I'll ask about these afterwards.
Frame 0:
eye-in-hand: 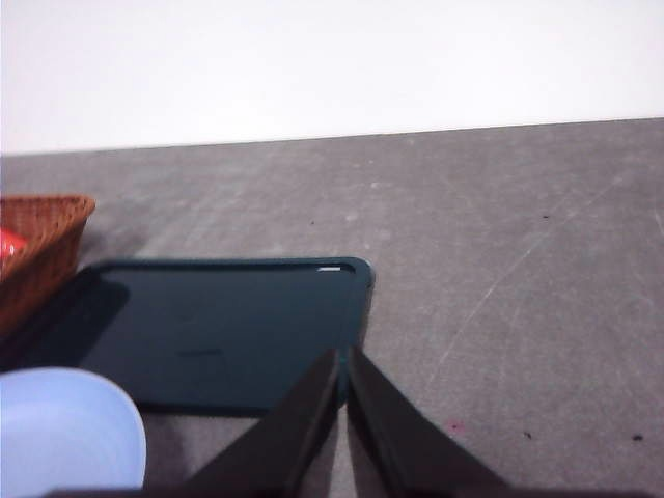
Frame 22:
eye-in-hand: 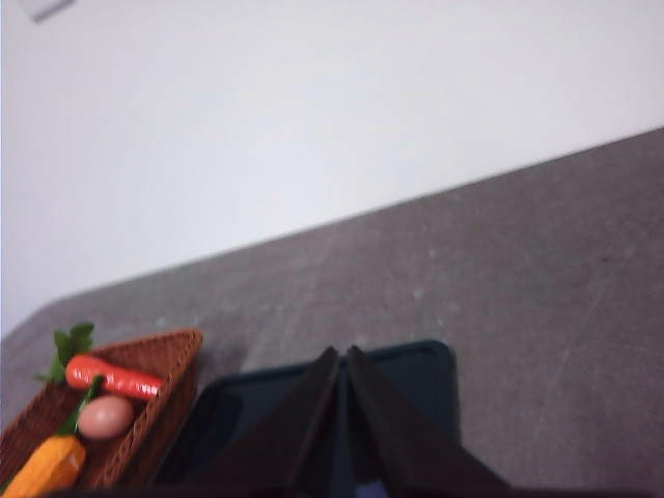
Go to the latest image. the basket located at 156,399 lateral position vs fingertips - Left: 168 millimeters
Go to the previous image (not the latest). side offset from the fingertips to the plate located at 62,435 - Left: 166 millimeters
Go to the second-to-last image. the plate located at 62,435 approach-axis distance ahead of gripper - 116 millimeters
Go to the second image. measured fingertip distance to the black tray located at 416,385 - 309 millimeters
